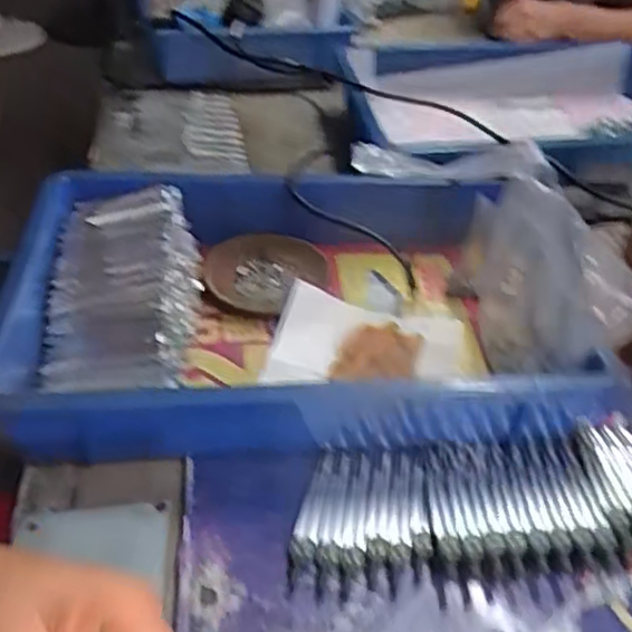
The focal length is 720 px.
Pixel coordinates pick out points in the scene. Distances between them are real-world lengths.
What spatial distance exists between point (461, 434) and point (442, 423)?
0.016 metres

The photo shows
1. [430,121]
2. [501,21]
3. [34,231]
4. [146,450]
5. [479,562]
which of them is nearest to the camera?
[479,562]

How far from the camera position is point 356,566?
0.448 meters

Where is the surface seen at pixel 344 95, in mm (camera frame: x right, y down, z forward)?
(35, -261, 863)

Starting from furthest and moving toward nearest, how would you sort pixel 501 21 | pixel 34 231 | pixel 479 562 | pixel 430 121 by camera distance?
1. pixel 501 21
2. pixel 430 121
3. pixel 34 231
4. pixel 479 562

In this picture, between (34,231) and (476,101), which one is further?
(476,101)

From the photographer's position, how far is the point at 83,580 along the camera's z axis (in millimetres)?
258

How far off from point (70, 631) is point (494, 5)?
1.238 meters

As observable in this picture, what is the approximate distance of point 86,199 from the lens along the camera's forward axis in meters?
0.640

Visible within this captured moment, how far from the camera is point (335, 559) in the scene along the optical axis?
17.73 inches

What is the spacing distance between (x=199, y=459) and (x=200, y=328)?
134 mm

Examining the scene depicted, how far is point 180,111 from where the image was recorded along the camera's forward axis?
89.4cm

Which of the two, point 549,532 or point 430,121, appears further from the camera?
point 430,121

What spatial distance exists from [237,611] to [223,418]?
0.117 m

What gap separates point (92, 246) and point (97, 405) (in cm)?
18.5

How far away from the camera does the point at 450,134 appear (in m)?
0.783

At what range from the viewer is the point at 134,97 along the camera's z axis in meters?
0.918

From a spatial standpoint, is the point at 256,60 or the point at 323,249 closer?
the point at 323,249

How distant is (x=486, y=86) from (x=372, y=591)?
70.6cm

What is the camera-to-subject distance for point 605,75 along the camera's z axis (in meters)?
0.901

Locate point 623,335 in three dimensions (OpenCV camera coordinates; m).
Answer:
(0.208, 0.013, 0.473)

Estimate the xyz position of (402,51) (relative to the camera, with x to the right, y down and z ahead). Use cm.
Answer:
(11.6, -35.0, 96.1)

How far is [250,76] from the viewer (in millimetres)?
863
